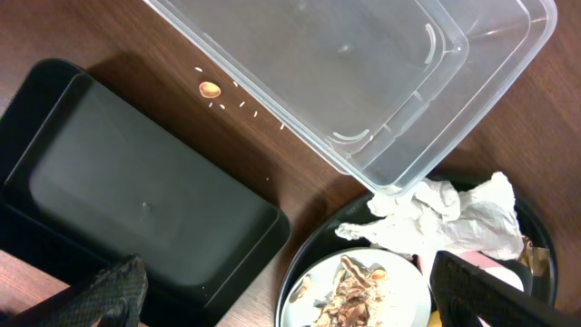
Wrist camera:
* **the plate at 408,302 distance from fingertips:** 339 millimeters
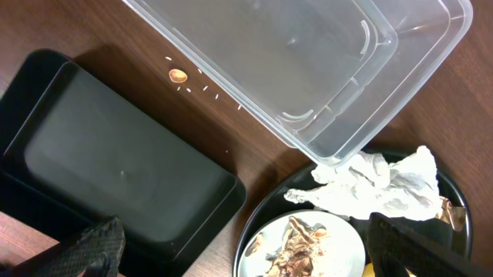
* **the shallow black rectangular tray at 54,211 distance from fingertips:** 330 millimeters
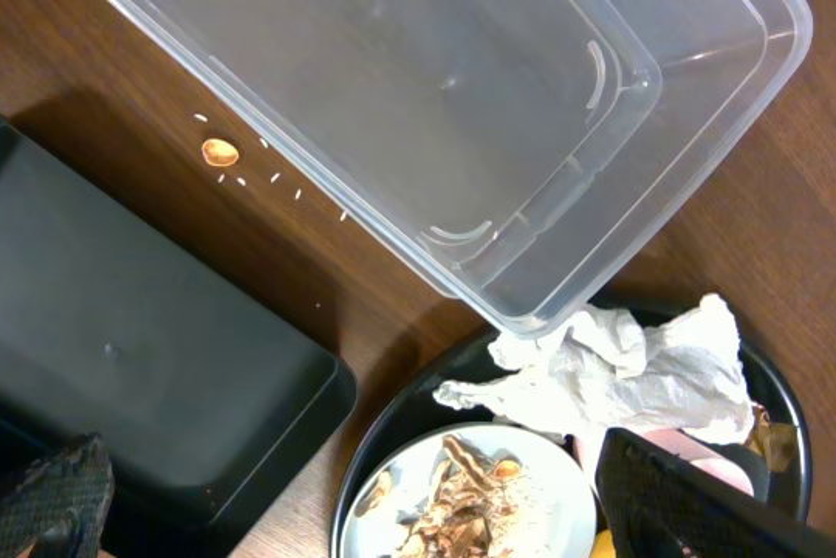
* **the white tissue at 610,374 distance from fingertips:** 275 millimeters
